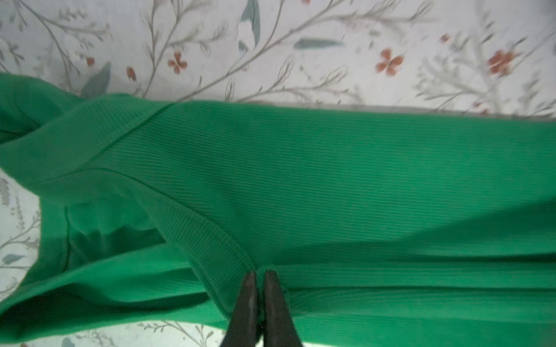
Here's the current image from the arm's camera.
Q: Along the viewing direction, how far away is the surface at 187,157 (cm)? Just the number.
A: 11.7
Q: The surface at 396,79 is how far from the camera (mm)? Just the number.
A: 114
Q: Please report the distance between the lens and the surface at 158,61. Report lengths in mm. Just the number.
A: 127
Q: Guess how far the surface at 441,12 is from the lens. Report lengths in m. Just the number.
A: 0.108
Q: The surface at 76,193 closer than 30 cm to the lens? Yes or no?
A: yes
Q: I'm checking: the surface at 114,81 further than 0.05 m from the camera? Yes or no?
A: yes
